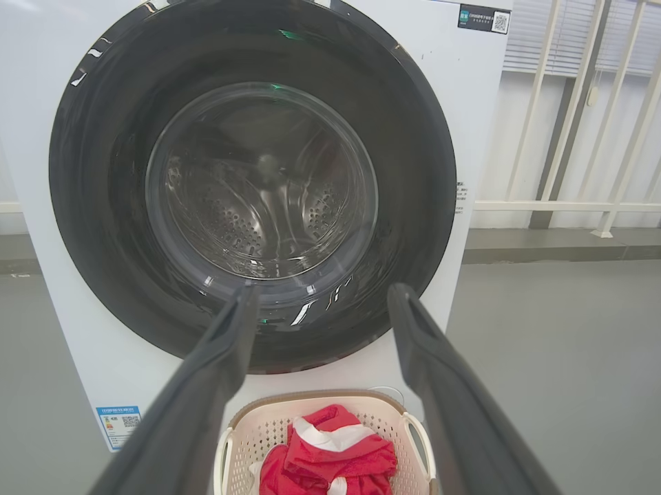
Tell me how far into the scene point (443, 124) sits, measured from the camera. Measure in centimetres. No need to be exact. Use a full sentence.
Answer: Point (443, 124) is at a depth of 40 cm.
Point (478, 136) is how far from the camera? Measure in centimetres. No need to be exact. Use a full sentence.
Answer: Along the camera's viewing axis, point (478, 136) is 46 cm out.
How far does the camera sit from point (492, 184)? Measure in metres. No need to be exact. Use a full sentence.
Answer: From the lens, point (492, 184) is about 1.67 m away.
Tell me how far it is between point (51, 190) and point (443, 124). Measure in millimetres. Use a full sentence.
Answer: The distance from point (51, 190) to point (443, 124) is 460 mm.
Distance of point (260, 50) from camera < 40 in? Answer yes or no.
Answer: yes
